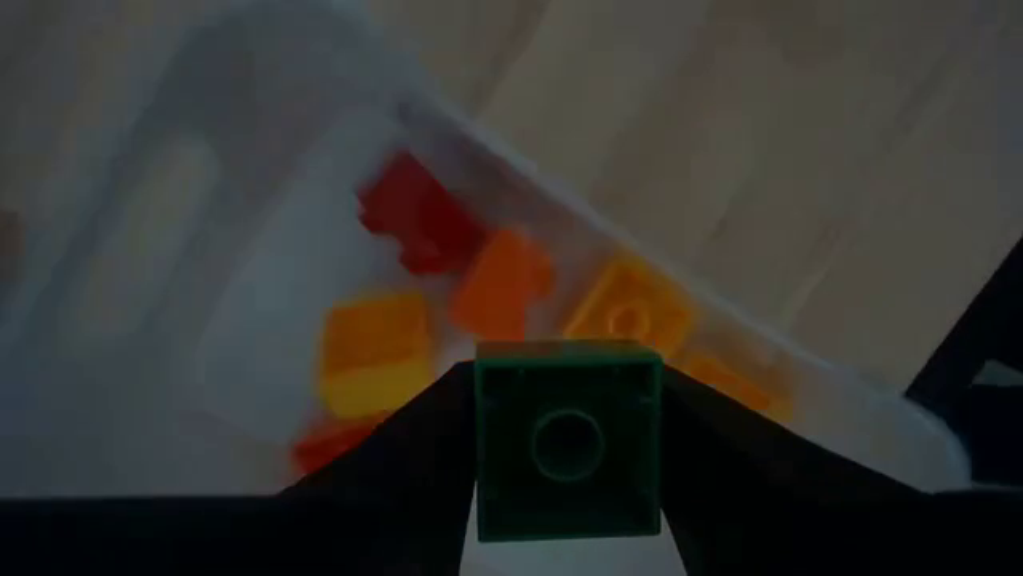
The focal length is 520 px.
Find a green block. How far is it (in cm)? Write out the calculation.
Pixel: (566, 392)
Endpoints: (476, 442), (657, 438)
Apparent size = √((657 − 476)² + (442 − 438)²) = 181 px
Actual size ≈ 3.0 cm
Depth = focal length × actual size ÷ apparent size = 520 × 3.0 ÷ 181 = 8.6 cm
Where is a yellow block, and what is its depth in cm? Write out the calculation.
Pixel: (374, 354)
Endpoints: (366, 299), (381, 410)
Apparent size = √((381 − 366)² + (410 − 299)²) = 112 px
Actual size ≈ 3.5 cm
Depth = focal length × actual size ÷ apparent size = 520 × 3.5 ÷ 112 = 16.2 cm
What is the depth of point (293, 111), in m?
0.176
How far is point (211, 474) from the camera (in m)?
0.196
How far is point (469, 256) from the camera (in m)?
0.151
